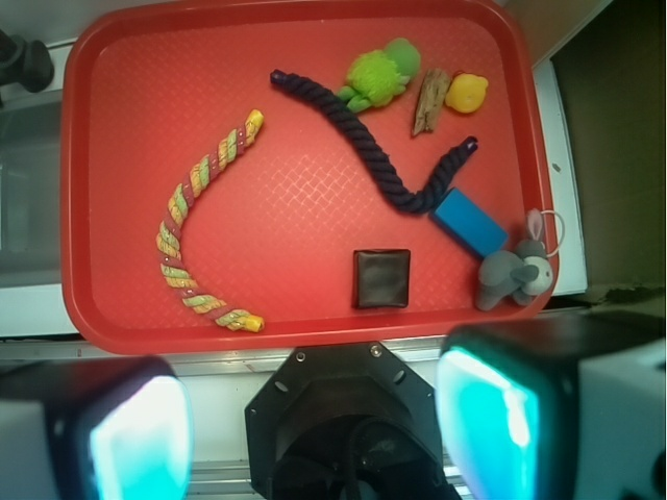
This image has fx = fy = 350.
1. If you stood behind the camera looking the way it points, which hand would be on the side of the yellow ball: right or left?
Right
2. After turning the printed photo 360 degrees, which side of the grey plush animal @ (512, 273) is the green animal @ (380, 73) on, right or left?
Left
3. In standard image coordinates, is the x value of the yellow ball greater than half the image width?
Yes
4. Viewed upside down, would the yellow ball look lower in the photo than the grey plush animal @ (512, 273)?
Yes
